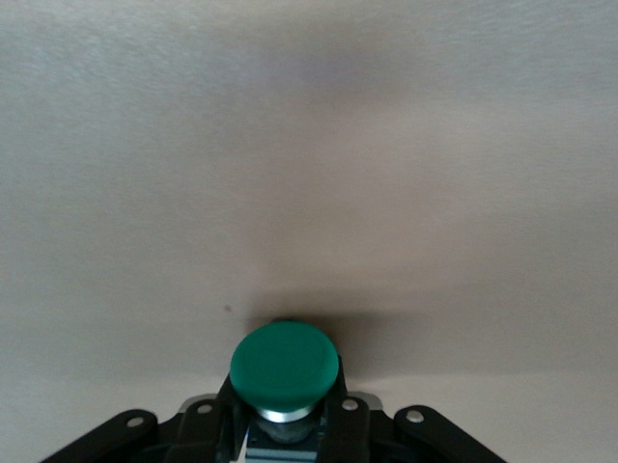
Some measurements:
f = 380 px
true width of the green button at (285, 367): 3.5 centimetres
